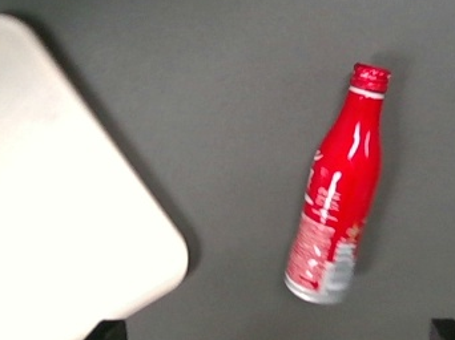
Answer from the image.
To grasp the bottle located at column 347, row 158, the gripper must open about 4.9 cm.
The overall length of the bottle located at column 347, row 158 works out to 18.5 cm.
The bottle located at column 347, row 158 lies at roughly 36.5 cm from the camera.
